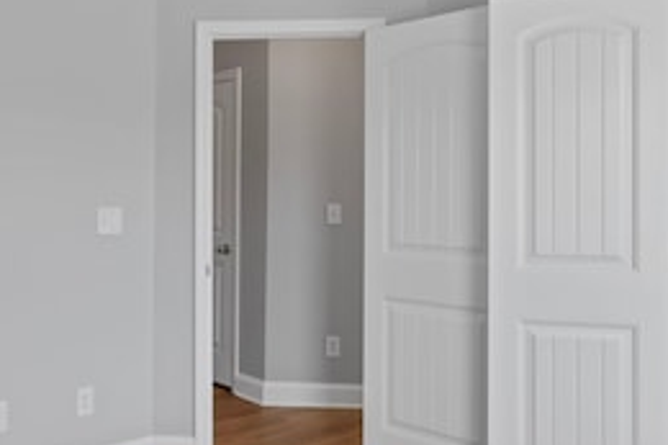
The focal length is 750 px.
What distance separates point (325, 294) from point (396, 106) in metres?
1.62

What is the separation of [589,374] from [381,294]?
0.97 m

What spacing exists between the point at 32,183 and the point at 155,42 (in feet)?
3.05

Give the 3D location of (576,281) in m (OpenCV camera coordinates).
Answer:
(0.87, 0.21, 2.90)

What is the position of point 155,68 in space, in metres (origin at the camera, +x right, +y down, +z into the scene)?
(-0.87, -0.75, 3.51)

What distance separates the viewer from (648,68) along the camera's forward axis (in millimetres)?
2772

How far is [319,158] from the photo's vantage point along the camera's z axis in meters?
4.67

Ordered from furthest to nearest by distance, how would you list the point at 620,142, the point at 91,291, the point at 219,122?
the point at 219,122, the point at 91,291, the point at 620,142

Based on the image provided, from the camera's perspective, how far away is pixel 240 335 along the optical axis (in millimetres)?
4877

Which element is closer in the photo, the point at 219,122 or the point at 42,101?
the point at 42,101

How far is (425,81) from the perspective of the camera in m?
3.31

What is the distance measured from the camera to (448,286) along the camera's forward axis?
10.8 ft

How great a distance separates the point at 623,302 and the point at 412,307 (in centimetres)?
90

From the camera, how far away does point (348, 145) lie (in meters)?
4.68

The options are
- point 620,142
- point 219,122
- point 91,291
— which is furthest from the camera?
point 219,122

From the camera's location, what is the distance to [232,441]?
3.97 metres

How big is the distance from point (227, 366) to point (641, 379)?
2829 mm

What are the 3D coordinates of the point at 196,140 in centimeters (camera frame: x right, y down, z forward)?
(-67, -40, 353)

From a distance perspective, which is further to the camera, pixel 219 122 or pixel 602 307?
pixel 219 122

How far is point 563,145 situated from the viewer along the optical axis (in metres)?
2.90

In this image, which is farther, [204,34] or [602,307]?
[204,34]

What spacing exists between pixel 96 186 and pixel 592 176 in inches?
81.7

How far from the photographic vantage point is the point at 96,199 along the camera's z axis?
3.33 meters
